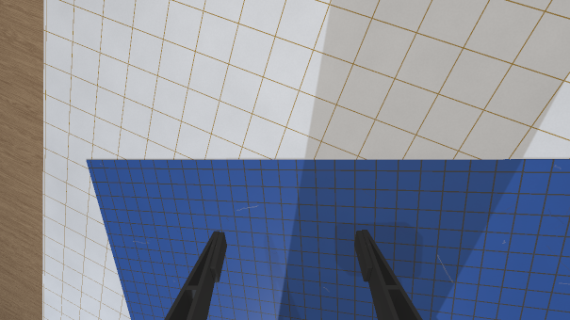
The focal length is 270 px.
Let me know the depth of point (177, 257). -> 216 mm
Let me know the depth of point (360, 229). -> 171 mm
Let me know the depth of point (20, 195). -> 1474 mm
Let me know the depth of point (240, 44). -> 158 mm
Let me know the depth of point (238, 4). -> 152 mm
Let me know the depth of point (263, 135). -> 170 mm
